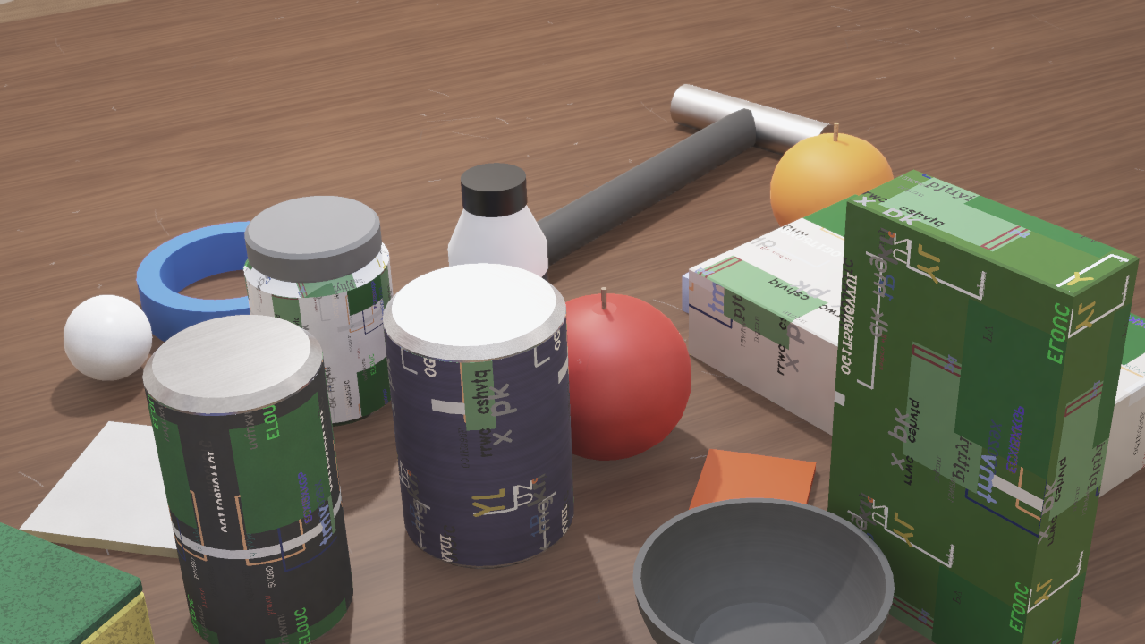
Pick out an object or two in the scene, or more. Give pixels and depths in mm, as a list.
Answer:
- ball (107, 337): 786 mm
- box (975, 406): 565 mm

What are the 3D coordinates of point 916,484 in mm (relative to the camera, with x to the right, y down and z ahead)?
(129, 61, 603)

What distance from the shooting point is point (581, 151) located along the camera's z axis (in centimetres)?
102.9

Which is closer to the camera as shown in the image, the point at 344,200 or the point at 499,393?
the point at 499,393

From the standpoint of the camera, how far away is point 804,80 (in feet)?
3.671

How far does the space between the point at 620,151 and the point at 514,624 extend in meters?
0.449

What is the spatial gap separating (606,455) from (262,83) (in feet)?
1.767

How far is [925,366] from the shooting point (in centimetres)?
57.7

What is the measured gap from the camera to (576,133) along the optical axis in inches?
41.47

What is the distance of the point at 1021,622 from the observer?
1.925 feet

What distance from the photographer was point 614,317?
2.331 ft

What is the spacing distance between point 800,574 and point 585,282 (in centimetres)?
28.1

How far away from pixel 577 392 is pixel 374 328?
0.366ft

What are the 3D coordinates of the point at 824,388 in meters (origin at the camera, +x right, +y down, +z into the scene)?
(0.116, 0.031, 0.742)

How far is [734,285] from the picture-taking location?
0.773 meters

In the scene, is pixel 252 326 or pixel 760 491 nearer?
pixel 252 326

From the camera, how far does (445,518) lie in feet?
2.168

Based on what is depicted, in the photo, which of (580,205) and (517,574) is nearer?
(517,574)
